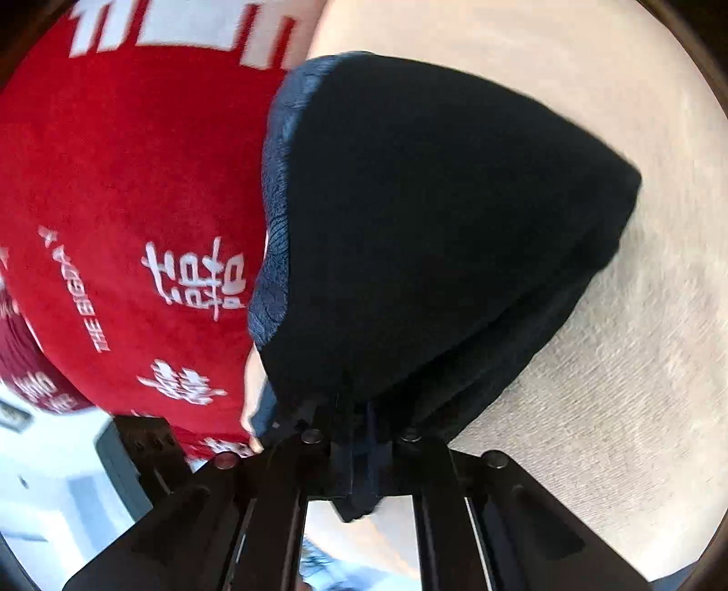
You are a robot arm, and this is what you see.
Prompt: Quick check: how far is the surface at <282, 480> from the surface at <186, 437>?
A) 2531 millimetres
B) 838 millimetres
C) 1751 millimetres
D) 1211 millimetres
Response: D

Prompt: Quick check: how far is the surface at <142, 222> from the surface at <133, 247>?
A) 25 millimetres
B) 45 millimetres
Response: B

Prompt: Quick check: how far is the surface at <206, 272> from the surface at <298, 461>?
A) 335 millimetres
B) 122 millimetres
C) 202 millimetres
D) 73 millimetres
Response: A

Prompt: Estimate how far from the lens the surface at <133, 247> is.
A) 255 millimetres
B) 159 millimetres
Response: A

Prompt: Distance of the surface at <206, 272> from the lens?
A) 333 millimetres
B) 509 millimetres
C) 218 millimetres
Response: A

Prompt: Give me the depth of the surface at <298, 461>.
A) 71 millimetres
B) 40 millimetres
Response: A

